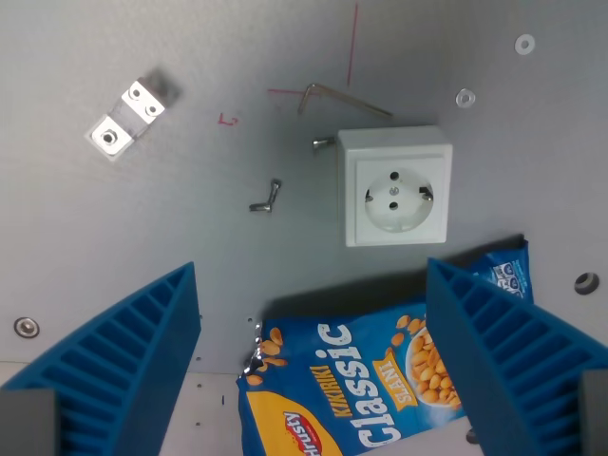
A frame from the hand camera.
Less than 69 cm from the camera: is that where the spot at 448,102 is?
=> Yes.
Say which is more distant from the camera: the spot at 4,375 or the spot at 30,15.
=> The spot at 4,375, by depth.
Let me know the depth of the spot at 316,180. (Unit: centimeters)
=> 38.1 cm.
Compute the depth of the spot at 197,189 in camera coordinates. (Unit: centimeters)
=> The camera is 38.1 cm from the spot at 197,189.
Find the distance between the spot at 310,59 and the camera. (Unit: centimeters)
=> Roughly 34.8 cm.
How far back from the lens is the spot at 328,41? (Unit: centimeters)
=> Its depth is about 34.5 cm.
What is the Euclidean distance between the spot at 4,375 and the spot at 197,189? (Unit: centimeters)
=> 21.3 cm or so.
